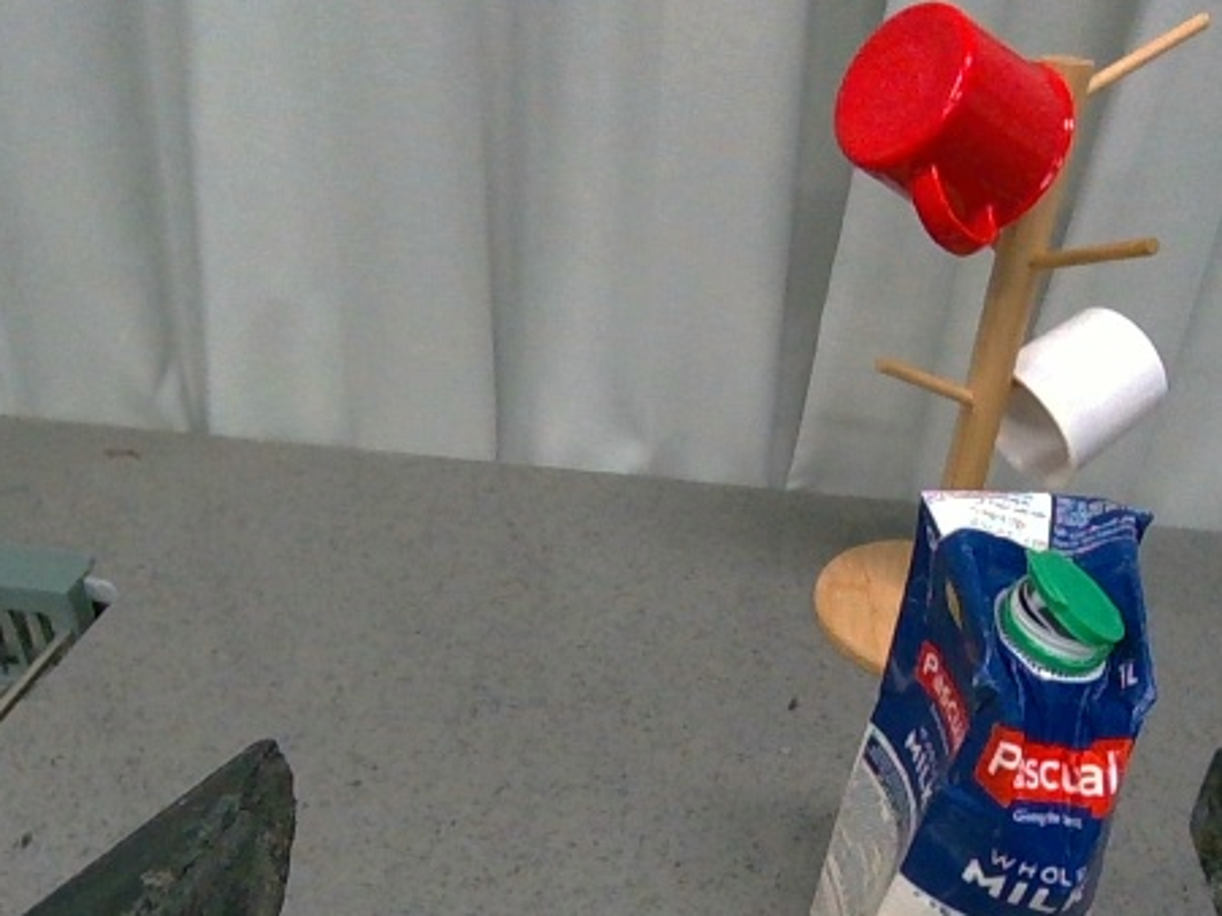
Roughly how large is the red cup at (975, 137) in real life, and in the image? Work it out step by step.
Actual size ≈ 9.1 cm
Opposite edges: (871, 39), (1039, 197)
Size in the image = √((1039 - 871)² + (197 - 39)²) = 231 px
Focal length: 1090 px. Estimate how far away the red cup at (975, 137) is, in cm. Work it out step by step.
Distance = focal length × actual size / size in the image = 1090 × 9.1 / 231 = 42.9 cm
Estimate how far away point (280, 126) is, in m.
0.625
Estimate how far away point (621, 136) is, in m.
0.612
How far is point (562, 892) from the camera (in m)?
0.434
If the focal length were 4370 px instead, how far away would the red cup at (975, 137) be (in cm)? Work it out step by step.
Distance = focal length × actual size / size in the image = 4370 × 9.1 / 231 = 172.2 cm
